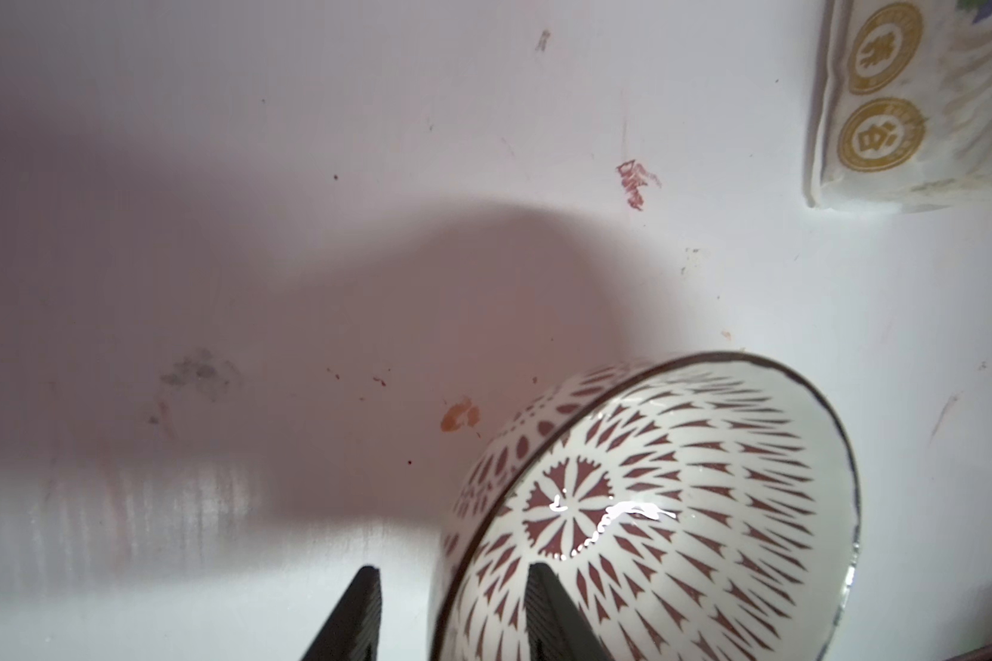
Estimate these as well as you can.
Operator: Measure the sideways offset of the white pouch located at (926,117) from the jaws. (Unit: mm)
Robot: Measured sideways from the fingers, the position of the white pouch located at (926,117) is 147 mm to the right.
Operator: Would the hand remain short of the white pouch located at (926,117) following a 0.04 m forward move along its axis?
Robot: yes
